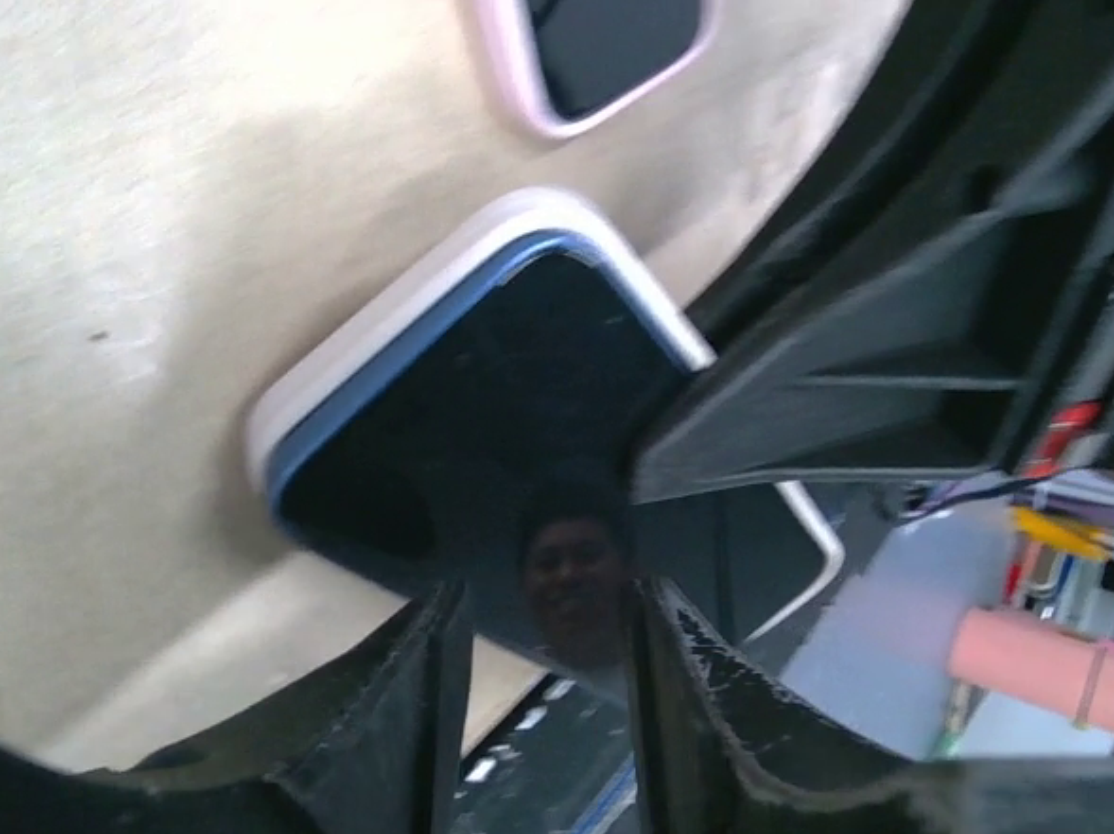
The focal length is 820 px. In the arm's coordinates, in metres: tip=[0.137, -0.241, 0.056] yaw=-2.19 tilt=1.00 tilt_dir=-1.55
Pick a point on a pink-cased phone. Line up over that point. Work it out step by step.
Pink-cased phone: pixel (524, 72)
Where the gripper would land: (483, 568)
Gap right in the picture ≈ 0.030 m
Gap up in the picture ≈ 0.094 m
Picture right, in the arm's axes = (cos(yaw), sin(yaw)) = (cos(-2.19), sin(-2.19)) = (-0.580, -0.814)
Picture up, in the arm's axes = (-sin(yaw), cos(yaw)) = (0.814, -0.580)
Move = gap right * picture right + gap up * picture up = 0.030 * (-0.580, -0.814) + 0.094 * (0.814, -0.580) = (0.059, -0.079) m
New position = tip + move = (0.137, -0.241) + (0.059, -0.079) = (0.196, -0.320) m
Distance to move = sqrt(0.059^2 + (-0.079)^2) = 0.099 m
Lined up already (within 0.02 m)? 0.099 >= 0.02, so no
